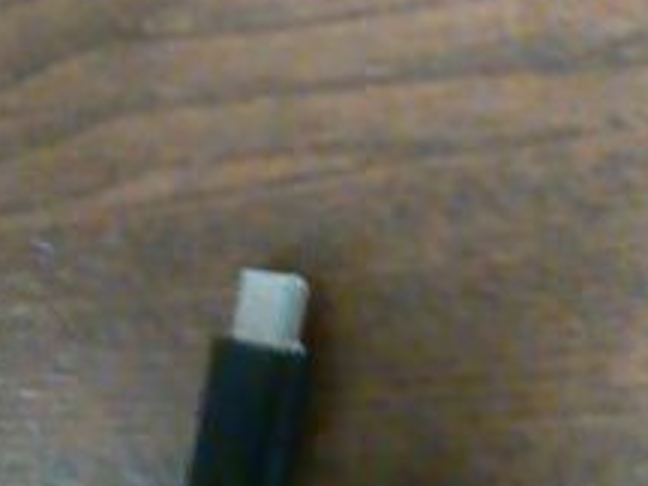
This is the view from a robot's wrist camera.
Can you tell how far the spot at pixel (x=133, y=313) is from the camera in metres? Return JSON.
=> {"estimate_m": 0.109}
Where along the depth axis is the spot at pixel (x=436, y=334), counting from the camera in metres? Return JSON.
=> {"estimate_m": 0.098}
Give me the depth of the spot at pixel (x=184, y=193). Give it in metres. Return JSON.
=> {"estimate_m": 0.106}
How far do you reckon the spot at pixel (x=232, y=298) is from the spot at pixel (x=646, y=37) in metres? Return JSON.
=> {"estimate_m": 0.046}
Is the spot at pixel (x=142, y=319) less than 0.2 m away from where the picture was taken? Return JSON.
=> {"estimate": true}
